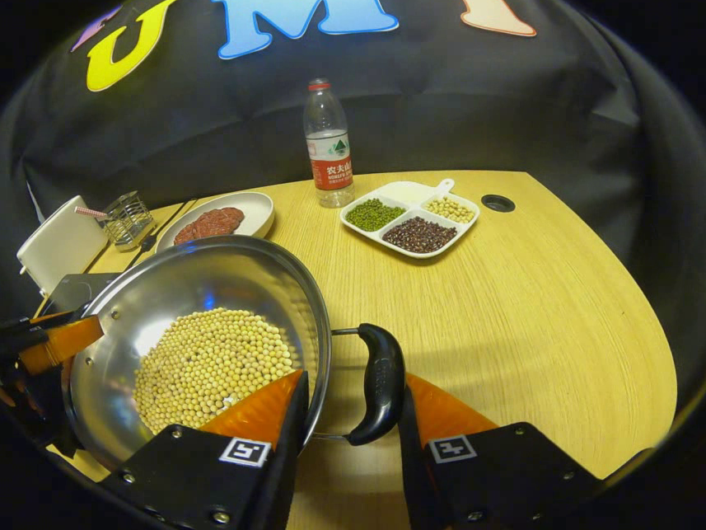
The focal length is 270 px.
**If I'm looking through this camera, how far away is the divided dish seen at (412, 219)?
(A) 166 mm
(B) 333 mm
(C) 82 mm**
B

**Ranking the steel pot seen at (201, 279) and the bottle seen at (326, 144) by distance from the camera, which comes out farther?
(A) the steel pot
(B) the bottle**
B

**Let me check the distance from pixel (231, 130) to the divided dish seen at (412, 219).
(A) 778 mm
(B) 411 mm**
B

